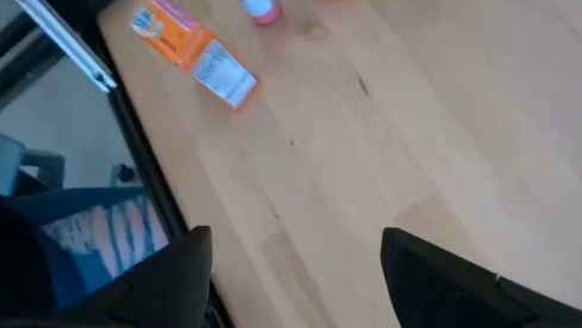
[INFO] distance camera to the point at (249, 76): 15.3in
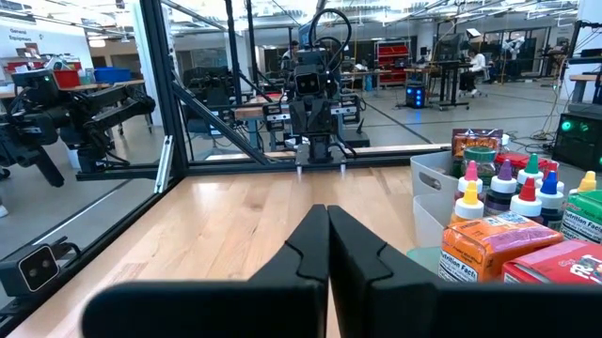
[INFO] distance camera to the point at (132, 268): 16.7in
